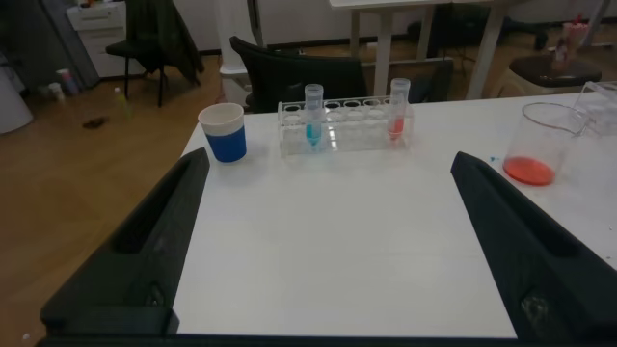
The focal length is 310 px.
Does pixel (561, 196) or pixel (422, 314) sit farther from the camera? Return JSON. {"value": "pixel (561, 196)"}
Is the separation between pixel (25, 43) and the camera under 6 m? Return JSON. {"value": true}
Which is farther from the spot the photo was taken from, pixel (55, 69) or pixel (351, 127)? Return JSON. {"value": "pixel (55, 69)"}
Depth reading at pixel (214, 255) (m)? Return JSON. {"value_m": 0.41}
